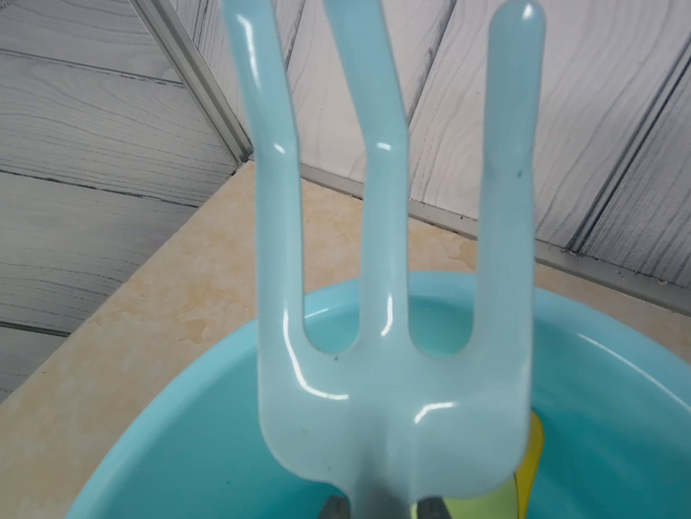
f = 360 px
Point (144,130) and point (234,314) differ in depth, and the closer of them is point (234,314).
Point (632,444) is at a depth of 10 centimeters.
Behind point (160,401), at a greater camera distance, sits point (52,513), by 19 centimeters.
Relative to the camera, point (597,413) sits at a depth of 11 centimeters.
